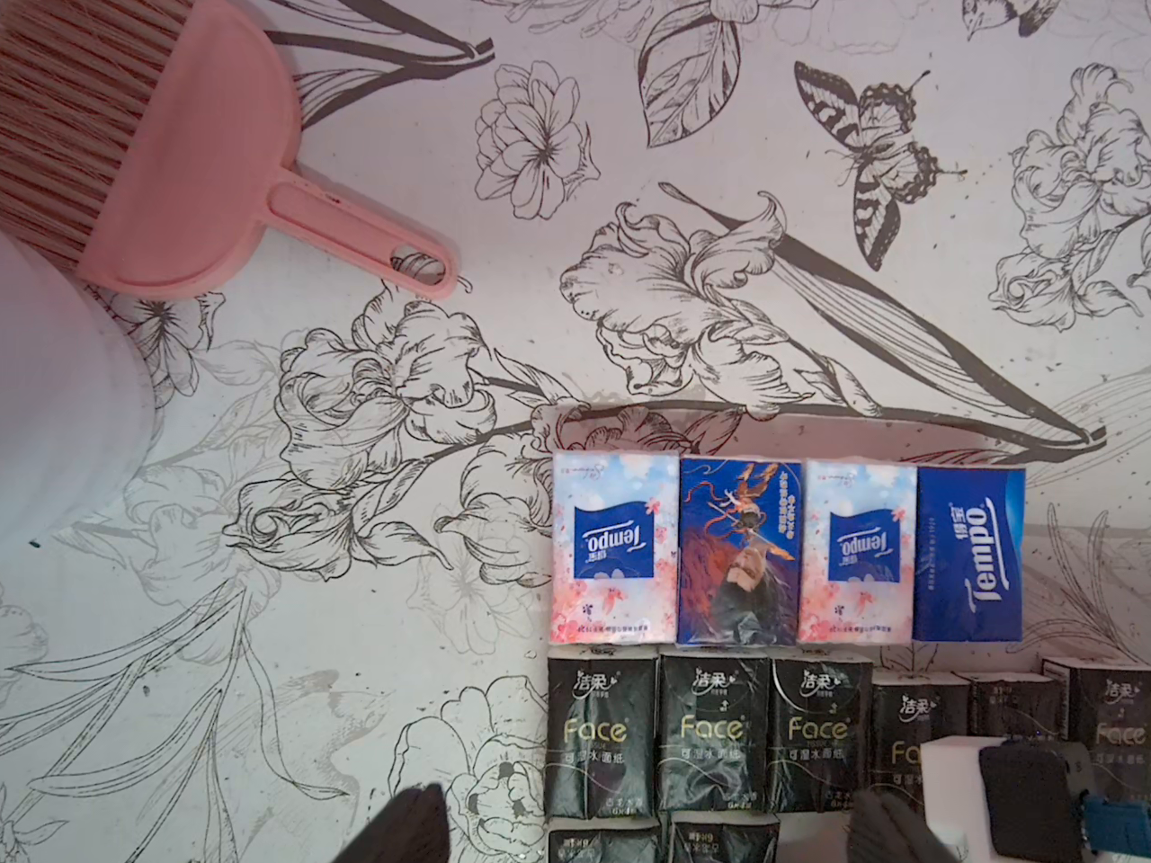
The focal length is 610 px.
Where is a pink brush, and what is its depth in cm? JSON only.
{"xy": [120, 144], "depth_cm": 24.5}
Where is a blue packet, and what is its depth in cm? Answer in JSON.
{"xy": [965, 500], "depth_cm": 26.4}
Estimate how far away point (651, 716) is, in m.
0.25
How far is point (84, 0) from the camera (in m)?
0.24
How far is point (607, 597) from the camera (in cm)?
24.7
